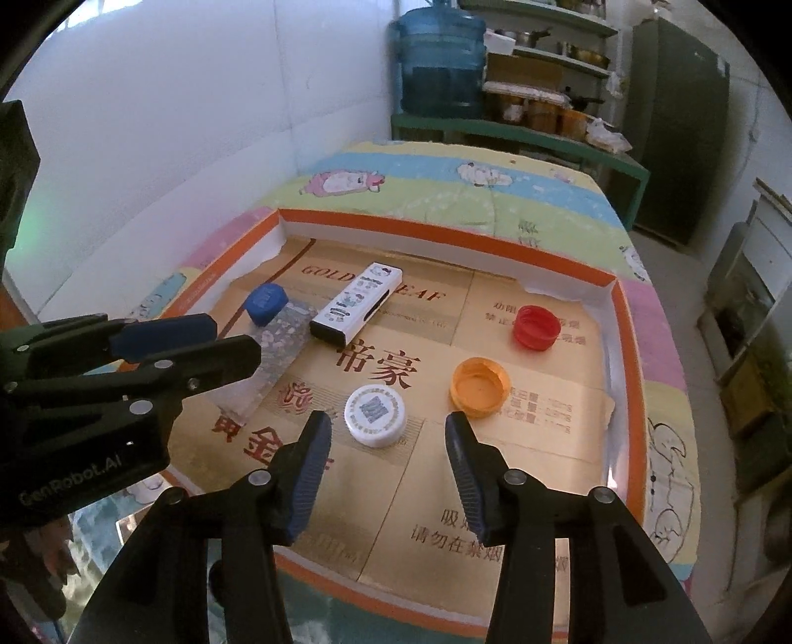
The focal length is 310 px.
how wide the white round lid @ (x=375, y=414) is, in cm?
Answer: Looks like 2.9 centimeters.
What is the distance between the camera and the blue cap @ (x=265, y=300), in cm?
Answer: Maybe 18.8 centimeters.
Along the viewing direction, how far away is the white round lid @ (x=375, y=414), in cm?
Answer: It's roughly 13.9 centimeters from the lens.
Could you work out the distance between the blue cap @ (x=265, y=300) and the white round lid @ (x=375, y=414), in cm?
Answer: That's roughly 10.8 centimeters.
